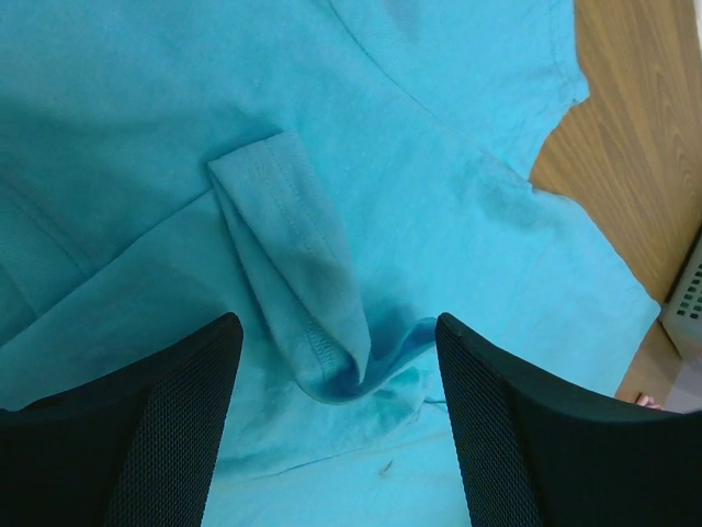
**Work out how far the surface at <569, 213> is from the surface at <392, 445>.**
I get 19.6cm.

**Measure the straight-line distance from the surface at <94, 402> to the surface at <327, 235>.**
About 9.8cm apart.

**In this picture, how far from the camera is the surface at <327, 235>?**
It's 15.8cm away.

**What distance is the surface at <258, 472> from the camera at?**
Roughly 18.5cm.

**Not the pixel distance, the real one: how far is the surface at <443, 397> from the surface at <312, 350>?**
Straight line: 13.3cm.

